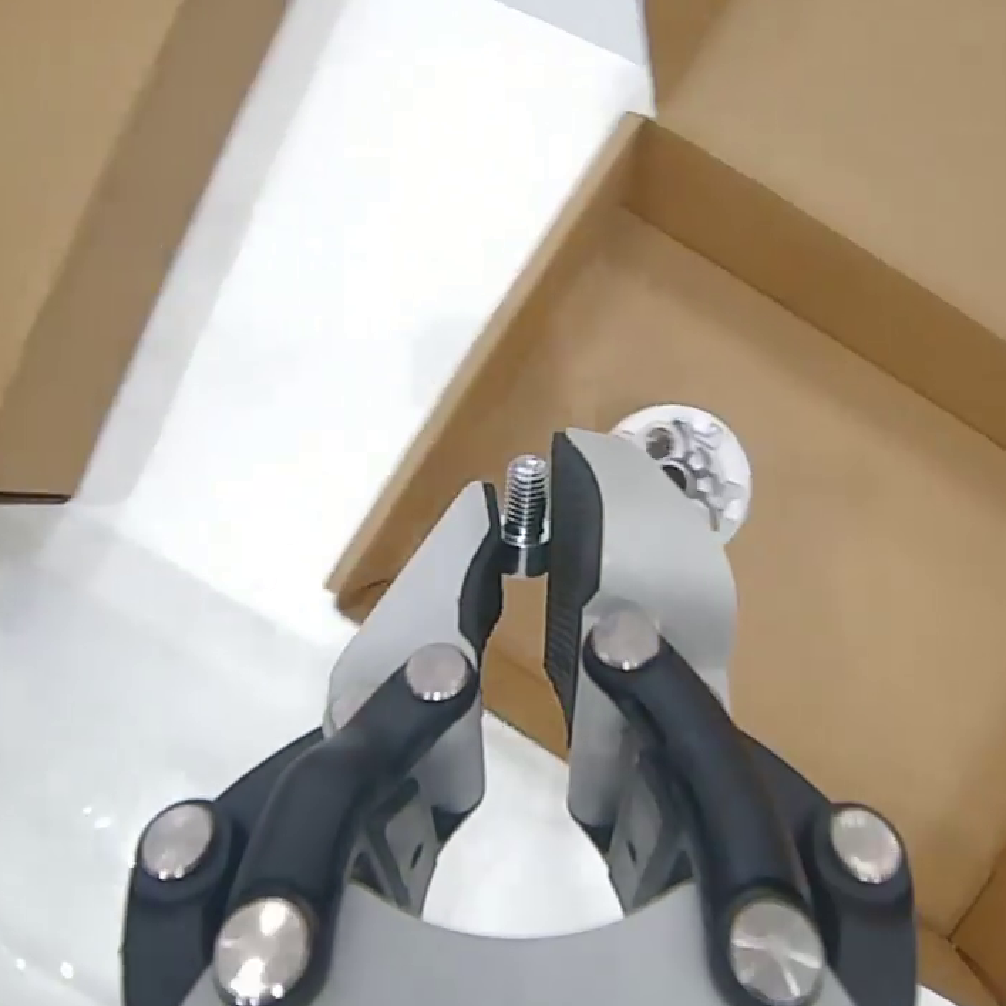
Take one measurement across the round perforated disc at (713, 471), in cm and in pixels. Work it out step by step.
Real size ≈ 5.2 cm
Endpoints: (647, 407), (749, 507)
Size in the image = √((749 - 647)² + (507 - 407)²) = 143 px
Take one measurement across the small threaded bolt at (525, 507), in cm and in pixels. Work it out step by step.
Real size ≈ 2.1 cm
Endpoints: (525, 456), (525, 576)
Size in the image = 576 - 456 = 120 px
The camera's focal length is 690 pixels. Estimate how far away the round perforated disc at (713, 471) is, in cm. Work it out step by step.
Depth = focal length · real size / size in the image = 690 · 5.2 / 143 = 25.1 cm
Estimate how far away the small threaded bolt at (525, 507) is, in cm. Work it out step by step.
Depth = focal length · real size / size in the image = 690 · 2.1 / 120 = 12.1 cm
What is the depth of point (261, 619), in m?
0.313
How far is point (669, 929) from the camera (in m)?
0.060
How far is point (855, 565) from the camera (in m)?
0.305
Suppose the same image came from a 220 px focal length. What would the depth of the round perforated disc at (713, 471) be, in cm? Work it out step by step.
Depth = focal length · real size / size in the image = 220 · 5.2 / 143 = 8.0 cm
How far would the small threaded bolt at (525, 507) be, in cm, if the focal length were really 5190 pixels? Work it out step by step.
Depth = focal length · real size / size in the image = 5190 · 2.1 / 120 = 90.8 cm
